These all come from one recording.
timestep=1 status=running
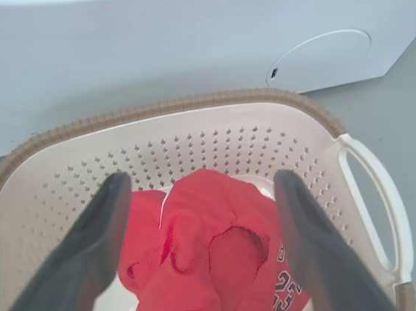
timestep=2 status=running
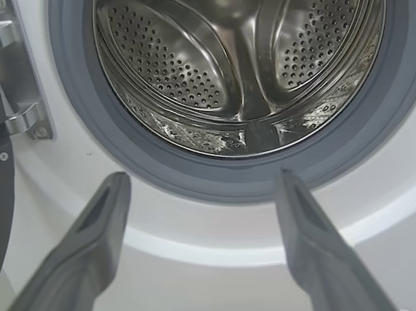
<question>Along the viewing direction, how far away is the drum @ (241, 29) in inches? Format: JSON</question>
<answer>{"result_in": 27.6}</answer>
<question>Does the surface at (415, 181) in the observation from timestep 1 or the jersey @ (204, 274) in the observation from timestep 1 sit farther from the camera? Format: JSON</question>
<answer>{"result": "surface at (415, 181) in the observation from timestep 1"}</answer>
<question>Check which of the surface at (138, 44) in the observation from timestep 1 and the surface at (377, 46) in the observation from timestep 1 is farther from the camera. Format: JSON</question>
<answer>{"result": "surface at (377, 46) in the observation from timestep 1"}</answer>
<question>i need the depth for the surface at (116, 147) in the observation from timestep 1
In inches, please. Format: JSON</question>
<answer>{"result_in": 13.5}</answer>
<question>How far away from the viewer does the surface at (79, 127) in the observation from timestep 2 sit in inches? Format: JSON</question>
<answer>{"result_in": 14.9}</answer>
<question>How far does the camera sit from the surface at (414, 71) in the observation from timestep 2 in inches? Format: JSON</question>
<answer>{"result_in": 13.0}</answer>
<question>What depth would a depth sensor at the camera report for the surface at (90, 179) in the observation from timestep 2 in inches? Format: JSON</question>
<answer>{"result_in": 16.1}</answer>
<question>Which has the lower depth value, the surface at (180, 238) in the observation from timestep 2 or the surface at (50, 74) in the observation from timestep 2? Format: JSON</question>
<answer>{"result": "surface at (50, 74) in the observation from timestep 2"}</answer>
